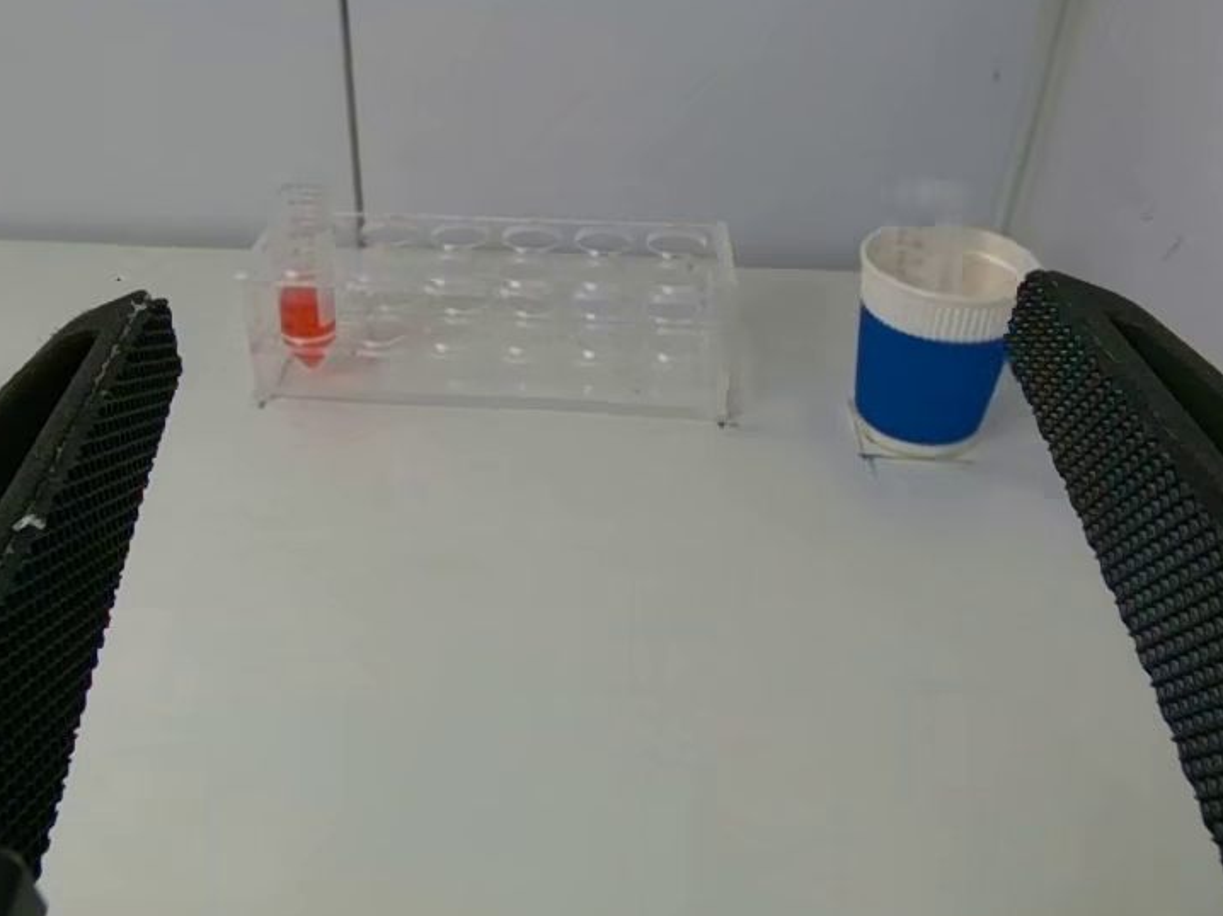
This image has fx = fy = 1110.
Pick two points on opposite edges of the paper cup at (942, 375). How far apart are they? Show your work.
True span ≈ 10.7 cm
Opposite edges: (939, 457), (950, 226)
Span in the image = √((950 - 939)² + (457 - 226)²) = 231 px
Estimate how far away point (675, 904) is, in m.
0.329
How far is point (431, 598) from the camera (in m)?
0.437
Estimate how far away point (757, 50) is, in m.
0.635
